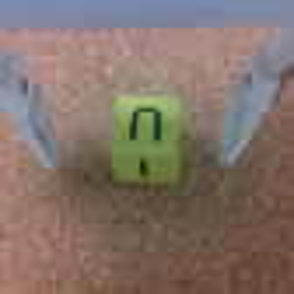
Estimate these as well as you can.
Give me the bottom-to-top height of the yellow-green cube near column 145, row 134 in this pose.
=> 1.6 inches
